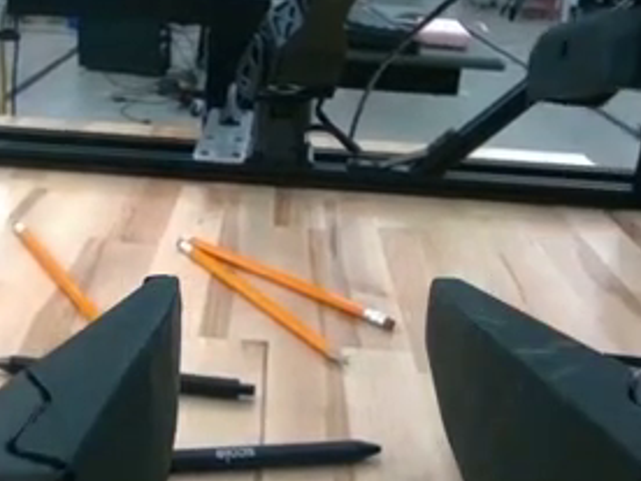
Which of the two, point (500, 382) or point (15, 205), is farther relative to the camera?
point (15, 205)

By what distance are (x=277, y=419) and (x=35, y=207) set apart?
33.8 cm

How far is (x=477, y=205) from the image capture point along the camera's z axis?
75.0cm

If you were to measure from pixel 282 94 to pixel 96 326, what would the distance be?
2.001 feet

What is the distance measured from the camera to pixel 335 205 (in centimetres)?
71.0

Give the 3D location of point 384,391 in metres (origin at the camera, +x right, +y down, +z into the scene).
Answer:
(0.036, 0.088, 0.460)

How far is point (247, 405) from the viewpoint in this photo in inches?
16.92

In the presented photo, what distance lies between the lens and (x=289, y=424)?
0.419 metres

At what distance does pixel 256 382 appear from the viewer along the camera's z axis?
45.2 cm

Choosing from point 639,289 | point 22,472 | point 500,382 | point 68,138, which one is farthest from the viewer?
point 68,138

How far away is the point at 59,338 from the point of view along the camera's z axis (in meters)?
0.467

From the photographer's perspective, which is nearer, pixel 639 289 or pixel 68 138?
pixel 639 289

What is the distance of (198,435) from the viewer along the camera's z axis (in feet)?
1.314

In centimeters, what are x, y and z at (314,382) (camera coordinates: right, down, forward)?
(-0.5, 8.4, 46.0)

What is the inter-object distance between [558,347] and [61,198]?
0.641 meters

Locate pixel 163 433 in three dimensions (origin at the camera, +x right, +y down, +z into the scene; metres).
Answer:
(-0.019, 0.023, 0.092)

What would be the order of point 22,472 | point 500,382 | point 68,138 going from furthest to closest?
point 68,138
point 500,382
point 22,472

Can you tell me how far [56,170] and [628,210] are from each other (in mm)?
566

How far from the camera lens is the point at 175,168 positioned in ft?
2.380

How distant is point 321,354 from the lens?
0.487 metres

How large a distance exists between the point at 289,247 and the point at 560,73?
0.366 meters

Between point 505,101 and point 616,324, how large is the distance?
0.226m

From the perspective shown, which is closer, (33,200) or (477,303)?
(477,303)
